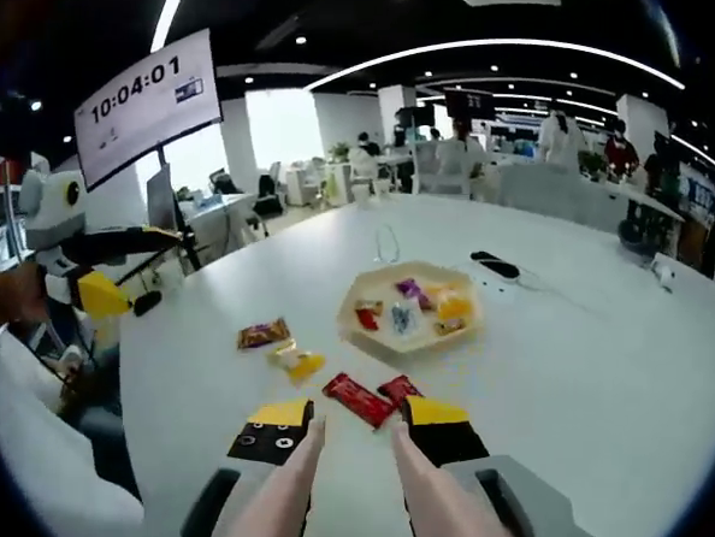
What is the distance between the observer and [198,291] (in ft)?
1.777

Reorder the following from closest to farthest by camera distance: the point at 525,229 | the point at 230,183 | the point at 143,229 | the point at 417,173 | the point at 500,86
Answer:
the point at 143,229
the point at 525,229
the point at 417,173
the point at 230,183
the point at 500,86

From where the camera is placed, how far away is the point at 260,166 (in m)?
4.646

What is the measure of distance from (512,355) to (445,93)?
2.807 metres

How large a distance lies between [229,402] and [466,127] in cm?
237.1

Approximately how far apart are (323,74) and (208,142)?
107.36 inches

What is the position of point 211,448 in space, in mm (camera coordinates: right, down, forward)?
(-165, 199, 196)

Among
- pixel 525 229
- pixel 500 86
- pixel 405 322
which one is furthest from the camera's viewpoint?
pixel 500 86

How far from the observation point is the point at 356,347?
330 millimetres

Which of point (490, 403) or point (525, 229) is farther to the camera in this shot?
point (525, 229)

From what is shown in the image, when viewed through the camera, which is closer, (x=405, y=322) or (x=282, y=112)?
(x=405, y=322)

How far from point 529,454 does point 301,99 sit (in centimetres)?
632.0

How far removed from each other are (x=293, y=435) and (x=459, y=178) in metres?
2.204

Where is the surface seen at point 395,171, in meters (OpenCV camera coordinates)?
(0.572, -1.478, 3.655)

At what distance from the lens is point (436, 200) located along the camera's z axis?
3.201ft

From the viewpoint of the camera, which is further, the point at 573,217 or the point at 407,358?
the point at 573,217

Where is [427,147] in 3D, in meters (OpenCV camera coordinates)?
(0.598, -1.041, 1.951)

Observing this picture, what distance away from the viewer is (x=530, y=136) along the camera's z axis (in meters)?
4.507

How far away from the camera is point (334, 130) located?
5.482m

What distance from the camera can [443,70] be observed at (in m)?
4.067

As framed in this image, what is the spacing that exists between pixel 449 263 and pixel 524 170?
0.666 metres

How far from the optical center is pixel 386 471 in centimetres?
17.5

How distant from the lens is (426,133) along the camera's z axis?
357.6 cm
